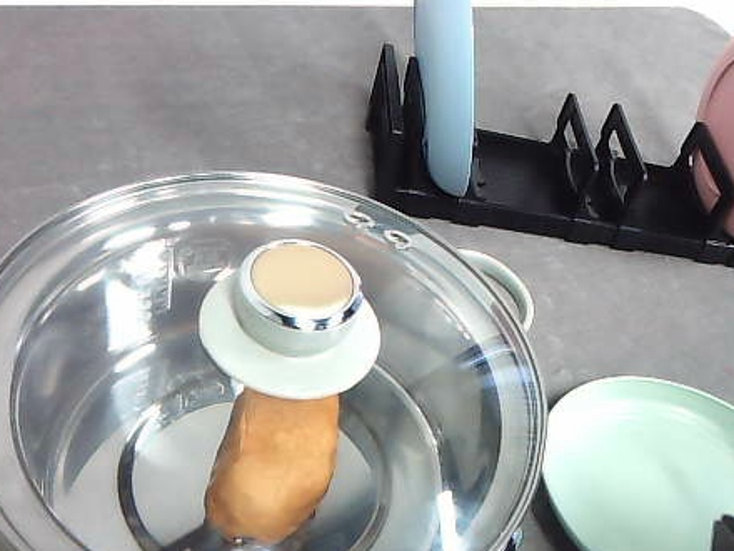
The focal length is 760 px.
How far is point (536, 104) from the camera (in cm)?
82.0
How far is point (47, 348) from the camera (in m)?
0.328
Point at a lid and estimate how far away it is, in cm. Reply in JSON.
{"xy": [87, 426], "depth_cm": 37.7}
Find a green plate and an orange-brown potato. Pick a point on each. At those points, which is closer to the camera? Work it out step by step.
Green plate: at (651, 458), depth ≈ 55.8 cm
Orange-brown potato: at (274, 466), depth ≈ 34.1 cm
Compare the depths: 34.1 < 55.8
Answer: orange-brown potato
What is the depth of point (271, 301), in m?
0.281
